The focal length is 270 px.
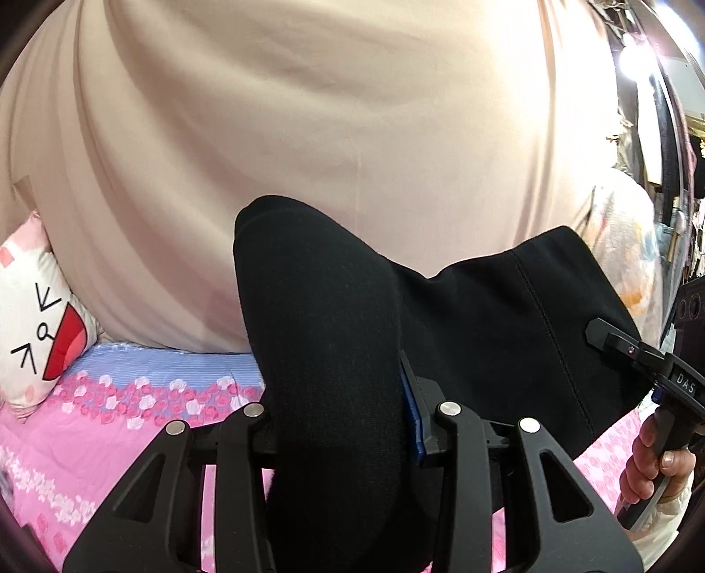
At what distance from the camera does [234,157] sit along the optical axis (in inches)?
11.22

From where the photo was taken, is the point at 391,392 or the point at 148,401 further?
the point at 148,401

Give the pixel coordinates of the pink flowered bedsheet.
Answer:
(88, 432)

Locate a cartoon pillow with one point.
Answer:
[35,326]

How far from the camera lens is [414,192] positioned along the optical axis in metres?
0.38

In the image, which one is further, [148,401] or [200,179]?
[148,401]

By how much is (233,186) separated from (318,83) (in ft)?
0.55

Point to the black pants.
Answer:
(506, 335)

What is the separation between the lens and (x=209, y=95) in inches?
9.07

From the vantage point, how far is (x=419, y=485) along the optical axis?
7.5 centimetres

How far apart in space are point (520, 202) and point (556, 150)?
0.17 meters

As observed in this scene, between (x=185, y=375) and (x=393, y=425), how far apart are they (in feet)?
1.74

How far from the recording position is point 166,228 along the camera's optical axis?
1.033 ft

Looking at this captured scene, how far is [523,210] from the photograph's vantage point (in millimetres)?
471

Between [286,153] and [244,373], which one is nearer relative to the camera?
[286,153]

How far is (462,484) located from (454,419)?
0.03m

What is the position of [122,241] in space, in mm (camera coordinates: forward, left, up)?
(330, 384, 75)

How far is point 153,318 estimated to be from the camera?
435mm

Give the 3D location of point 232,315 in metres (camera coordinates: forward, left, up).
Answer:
(0.450, 0.211, -0.053)

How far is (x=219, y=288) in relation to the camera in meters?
0.40
